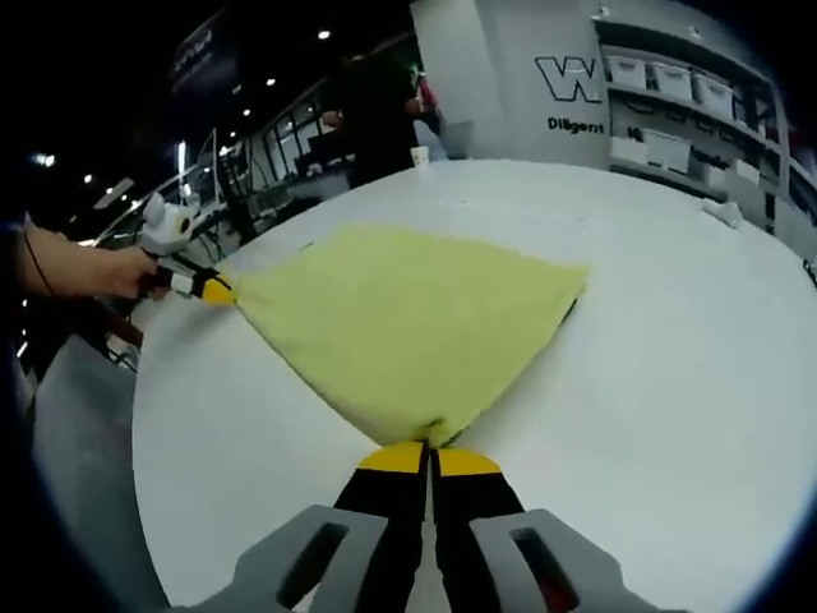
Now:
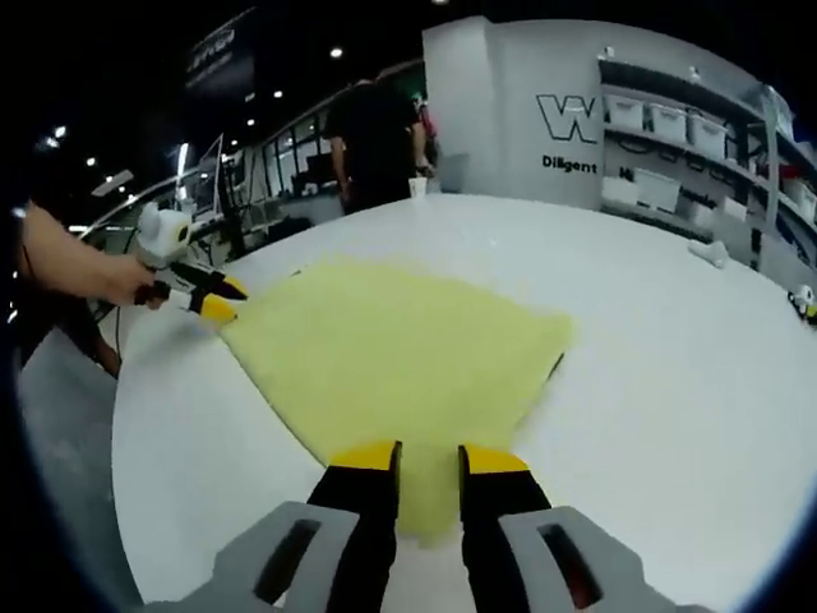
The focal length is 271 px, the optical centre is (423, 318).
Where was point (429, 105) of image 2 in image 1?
[426, 75]
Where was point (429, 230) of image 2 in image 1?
[435, 195]
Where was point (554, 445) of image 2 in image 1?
[564, 396]
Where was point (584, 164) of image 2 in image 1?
[590, 124]
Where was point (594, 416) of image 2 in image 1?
[605, 368]
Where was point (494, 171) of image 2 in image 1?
[500, 136]
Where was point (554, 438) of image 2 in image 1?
[564, 390]
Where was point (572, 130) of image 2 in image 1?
[575, 91]
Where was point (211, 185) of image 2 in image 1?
[211, 178]
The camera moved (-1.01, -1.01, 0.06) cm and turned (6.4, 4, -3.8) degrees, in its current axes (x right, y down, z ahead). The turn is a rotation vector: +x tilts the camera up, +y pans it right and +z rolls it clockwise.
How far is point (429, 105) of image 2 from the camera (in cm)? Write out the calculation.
Match in image 1: (426, 75)
Lens distortion: too large to triangulate
Depth: about 209.1 cm
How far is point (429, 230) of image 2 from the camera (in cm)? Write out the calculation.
Match in image 1: (435, 195)
Lens distortion: too large to triangulate
Depth: about 54.7 cm
